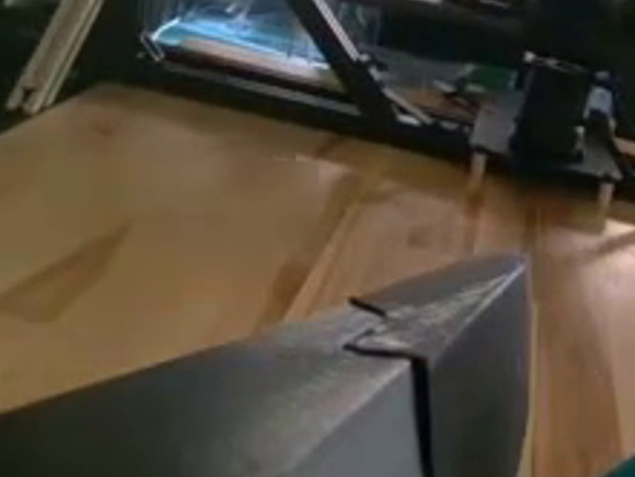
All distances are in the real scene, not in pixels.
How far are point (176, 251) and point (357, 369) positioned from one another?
0.495 meters

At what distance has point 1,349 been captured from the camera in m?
0.453

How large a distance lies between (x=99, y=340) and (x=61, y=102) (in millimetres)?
316

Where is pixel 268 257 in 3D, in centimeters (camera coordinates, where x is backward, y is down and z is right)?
(-56.4, 1.0, -2.5)

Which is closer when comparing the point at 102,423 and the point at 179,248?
the point at 102,423

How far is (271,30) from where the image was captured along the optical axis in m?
0.846

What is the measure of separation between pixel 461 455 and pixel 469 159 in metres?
0.691

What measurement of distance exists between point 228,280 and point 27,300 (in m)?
0.096

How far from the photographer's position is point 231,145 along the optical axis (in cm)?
71.5

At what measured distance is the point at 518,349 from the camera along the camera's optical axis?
0.316 feet

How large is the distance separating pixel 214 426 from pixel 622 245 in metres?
0.642

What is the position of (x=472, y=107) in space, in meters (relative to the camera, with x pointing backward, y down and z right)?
(-0.836, -0.117, 0.139)

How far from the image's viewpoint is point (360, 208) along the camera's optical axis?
64.9 cm

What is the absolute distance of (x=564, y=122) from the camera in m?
0.734

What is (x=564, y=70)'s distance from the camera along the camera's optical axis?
723mm

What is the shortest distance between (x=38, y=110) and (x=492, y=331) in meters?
0.665

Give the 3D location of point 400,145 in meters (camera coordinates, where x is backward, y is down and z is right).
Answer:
(-0.774, -0.076, 0.069)

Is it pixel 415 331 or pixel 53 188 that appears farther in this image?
pixel 53 188

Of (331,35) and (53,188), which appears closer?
(53,188)

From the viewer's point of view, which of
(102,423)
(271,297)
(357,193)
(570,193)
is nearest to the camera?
(102,423)

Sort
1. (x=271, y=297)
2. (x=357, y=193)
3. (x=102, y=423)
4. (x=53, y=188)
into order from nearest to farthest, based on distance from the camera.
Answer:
1. (x=102, y=423)
2. (x=271, y=297)
3. (x=53, y=188)
4. (x=357, y=193)

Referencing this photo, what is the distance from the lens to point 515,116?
2.656ft

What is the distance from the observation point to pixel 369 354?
0.235 feet
